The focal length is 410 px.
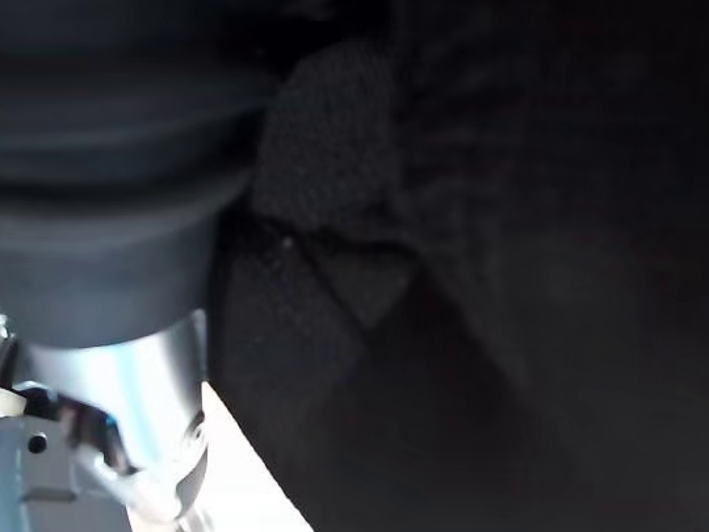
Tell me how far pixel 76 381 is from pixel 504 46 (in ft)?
0.38

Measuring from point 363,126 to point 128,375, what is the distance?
3.22 inches

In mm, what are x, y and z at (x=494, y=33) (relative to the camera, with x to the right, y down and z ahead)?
(20, -34, 63)

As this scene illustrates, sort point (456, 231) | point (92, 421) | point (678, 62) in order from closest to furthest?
point (678, 62) < point (456, 231) < point (92, 421)

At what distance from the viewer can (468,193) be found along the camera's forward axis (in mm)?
70

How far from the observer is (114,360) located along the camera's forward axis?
0.10 meters

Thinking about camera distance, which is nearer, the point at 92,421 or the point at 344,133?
the point at 344,133

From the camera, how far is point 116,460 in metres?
0.11

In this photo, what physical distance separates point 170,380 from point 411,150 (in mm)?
82

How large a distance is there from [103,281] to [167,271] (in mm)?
13

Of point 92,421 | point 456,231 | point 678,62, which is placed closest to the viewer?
point 678,62

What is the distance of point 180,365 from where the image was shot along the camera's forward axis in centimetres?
10.4

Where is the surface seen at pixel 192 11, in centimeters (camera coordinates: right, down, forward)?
(-3.1, -4.9, 7.9)

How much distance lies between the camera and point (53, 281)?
0.08m

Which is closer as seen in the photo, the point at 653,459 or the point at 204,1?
the point at 653,459

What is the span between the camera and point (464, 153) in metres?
0.07

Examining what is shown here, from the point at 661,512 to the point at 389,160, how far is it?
6.9 cm

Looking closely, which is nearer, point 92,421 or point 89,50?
point 89,50

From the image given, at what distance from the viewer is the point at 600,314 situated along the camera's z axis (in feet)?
0.19

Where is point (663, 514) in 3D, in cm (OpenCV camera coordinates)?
(4.8, 3.9, 6.8)

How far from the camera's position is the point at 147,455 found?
0.383 ft

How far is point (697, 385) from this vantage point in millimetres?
71
